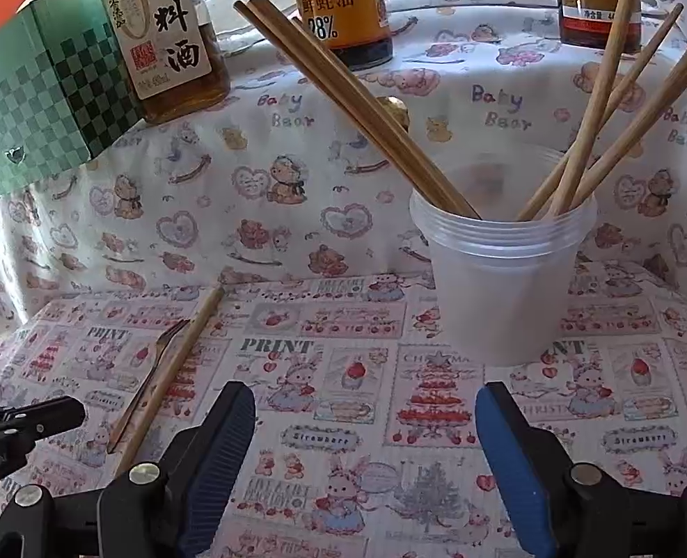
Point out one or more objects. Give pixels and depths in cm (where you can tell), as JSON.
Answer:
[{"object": "fork", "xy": [151, 376], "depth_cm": 28.7}, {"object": "green checkered box", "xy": [40, 101], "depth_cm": 23.3}, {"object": "clear plastic cup", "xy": [502, 282]}]

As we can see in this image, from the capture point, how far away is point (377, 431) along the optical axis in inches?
8.68

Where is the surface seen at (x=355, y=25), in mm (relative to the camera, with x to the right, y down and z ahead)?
(6, -162, 239)

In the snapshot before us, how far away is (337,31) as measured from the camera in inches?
9.53

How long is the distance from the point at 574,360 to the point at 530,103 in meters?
0.155

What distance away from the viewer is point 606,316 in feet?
0.792

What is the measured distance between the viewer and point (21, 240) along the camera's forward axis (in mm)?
354

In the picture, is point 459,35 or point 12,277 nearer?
point 459,35

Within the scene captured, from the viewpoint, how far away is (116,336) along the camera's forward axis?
0.335 m

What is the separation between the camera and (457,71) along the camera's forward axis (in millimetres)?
222

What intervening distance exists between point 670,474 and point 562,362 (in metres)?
0.096

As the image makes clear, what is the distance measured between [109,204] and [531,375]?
12.99 inches

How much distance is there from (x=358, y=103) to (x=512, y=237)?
0.085 m

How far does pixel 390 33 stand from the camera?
0.257 m

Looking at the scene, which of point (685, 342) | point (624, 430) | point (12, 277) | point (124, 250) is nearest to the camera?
point (624, 430)

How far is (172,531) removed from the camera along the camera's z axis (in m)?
0.063

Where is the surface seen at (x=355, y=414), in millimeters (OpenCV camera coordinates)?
(6, 76, 233)

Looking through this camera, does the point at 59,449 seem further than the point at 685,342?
Yes
